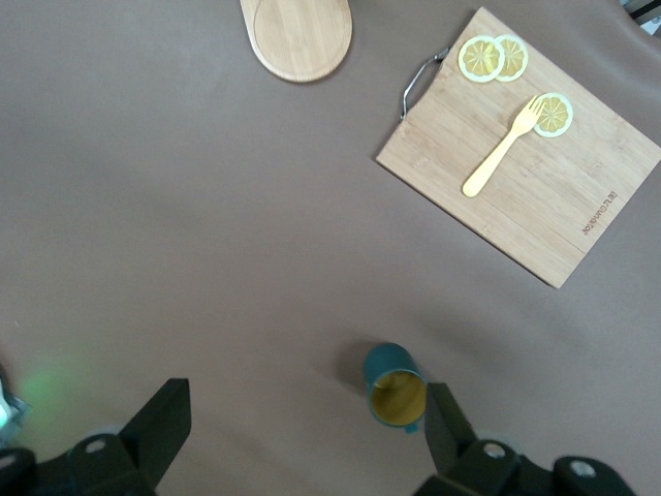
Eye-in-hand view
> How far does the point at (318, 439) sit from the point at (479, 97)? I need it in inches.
approx 22.0 inches
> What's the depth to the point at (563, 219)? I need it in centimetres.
Maybe 57.0 centimetres.
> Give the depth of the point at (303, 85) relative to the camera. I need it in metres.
0.544 metres.
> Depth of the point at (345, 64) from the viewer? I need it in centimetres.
Close to 54.2 centimetres.
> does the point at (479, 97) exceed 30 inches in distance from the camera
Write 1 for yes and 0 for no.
0
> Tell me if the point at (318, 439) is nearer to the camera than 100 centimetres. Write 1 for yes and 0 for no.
1
